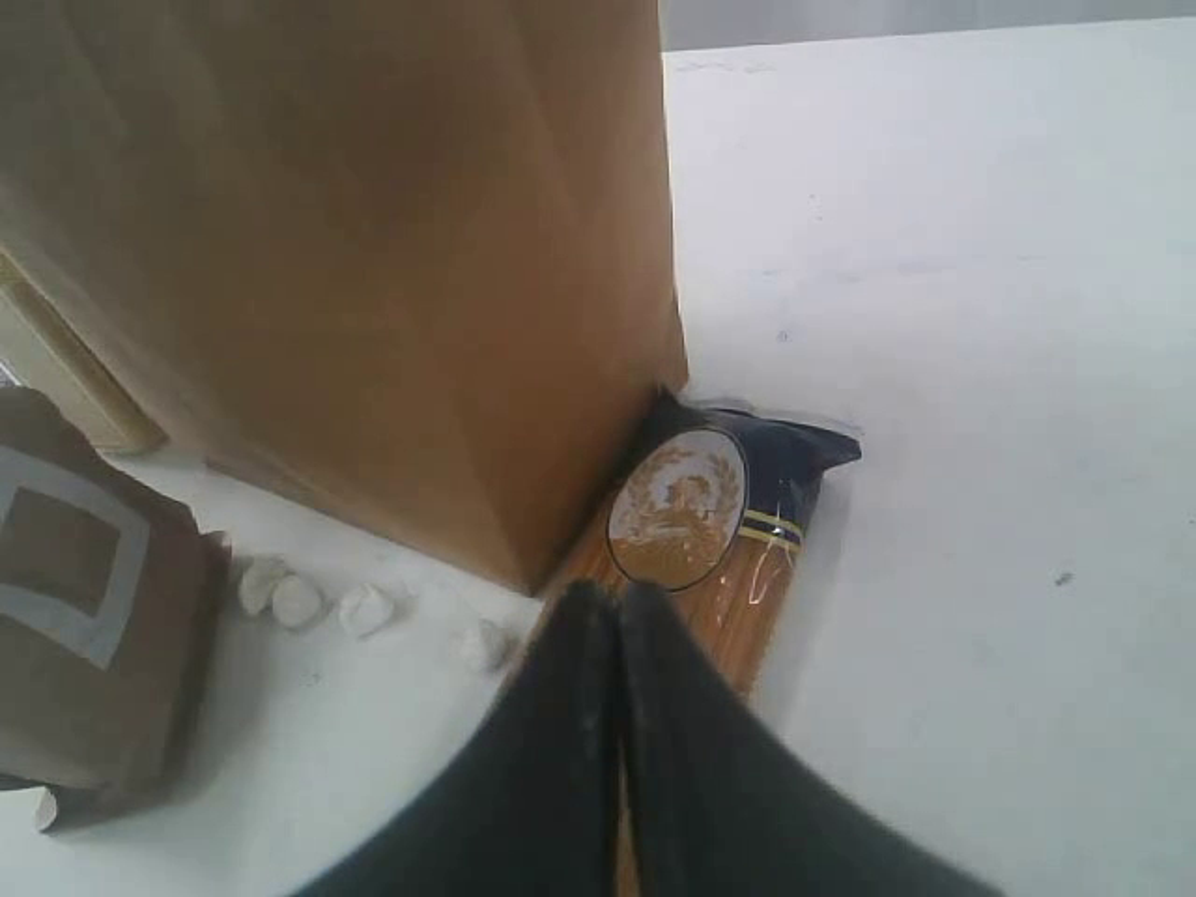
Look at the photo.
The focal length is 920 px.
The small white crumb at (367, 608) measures 2.1 centimetres across.
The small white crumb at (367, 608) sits 37.7 centimetres from the camera.
